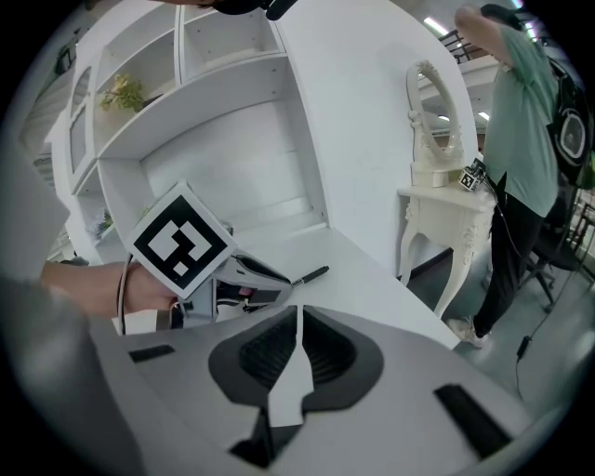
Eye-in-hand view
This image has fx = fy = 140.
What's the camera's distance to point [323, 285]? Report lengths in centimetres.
21.8 centimetres
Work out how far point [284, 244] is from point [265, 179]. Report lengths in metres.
0.324 metres
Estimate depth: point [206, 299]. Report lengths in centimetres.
10.3 centimetres
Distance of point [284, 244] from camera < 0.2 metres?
no
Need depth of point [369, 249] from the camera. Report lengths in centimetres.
79.2 centimetres
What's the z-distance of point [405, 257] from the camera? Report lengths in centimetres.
77.4 centimetres
